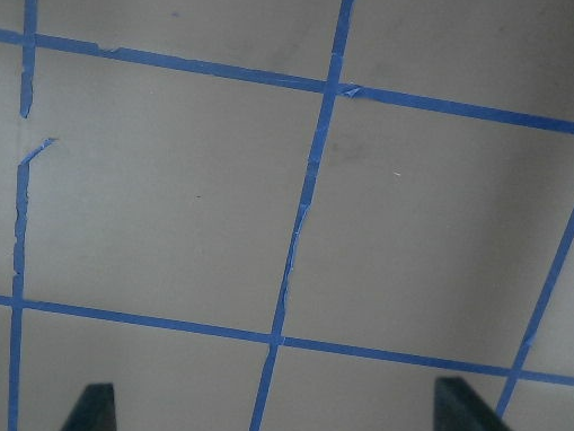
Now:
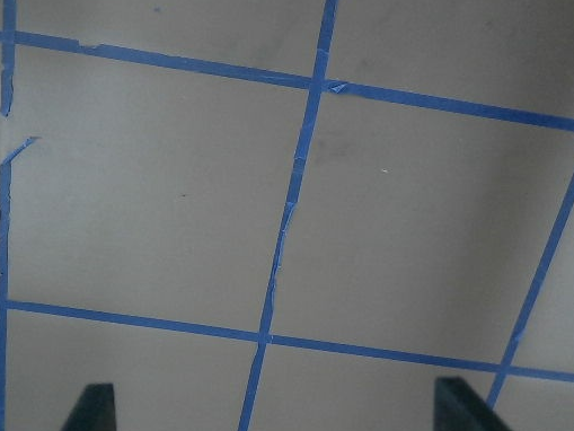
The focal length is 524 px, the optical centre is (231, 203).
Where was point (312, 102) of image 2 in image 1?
[327, 105]
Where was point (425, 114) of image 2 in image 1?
[438, 118]
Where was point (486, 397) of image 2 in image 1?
[495, 401]
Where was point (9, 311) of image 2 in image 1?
[25, 311]
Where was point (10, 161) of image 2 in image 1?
[29, 162]
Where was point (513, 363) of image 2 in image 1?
[524, 368]
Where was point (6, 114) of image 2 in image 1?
[25, 115]
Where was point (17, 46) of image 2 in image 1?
[37, 49]
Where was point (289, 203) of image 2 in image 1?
[302, 205]
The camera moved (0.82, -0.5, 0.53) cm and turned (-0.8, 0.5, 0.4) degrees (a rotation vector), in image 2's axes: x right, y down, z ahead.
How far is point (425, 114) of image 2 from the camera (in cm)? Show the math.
In image 1: (438, 118)
Lens distortion: small
Corrected for the turn = (438, 118) rotated by (0.8, -0.5, -0.4) degrees = (433, 109)
Shift in x = 433 − 425 = 8 px, too small to triangulate
Depth by eye ≈ 42.3 cm
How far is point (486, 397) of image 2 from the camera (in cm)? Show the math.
In image 1: (495, 401)
Lens distortion: small
Corrected for the turn = (495, 401) rotated by (0.8, -0.5, -0.4) degrees = (489, 390)
Shift in y = 390 − 397 = -7 px, too small to triangulate
Depth by eye ≈ 51.3 cm
